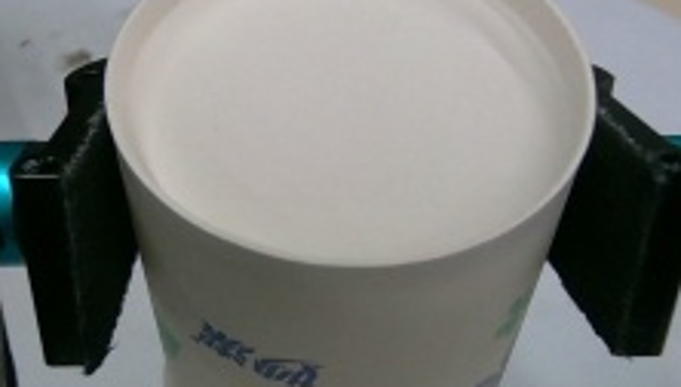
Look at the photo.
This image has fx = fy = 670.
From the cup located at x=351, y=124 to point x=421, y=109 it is 0.9 centimeters.
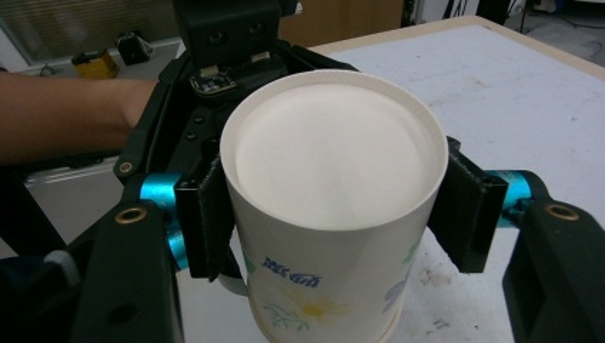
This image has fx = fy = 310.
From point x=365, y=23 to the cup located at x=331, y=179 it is 194.3 centimeters.
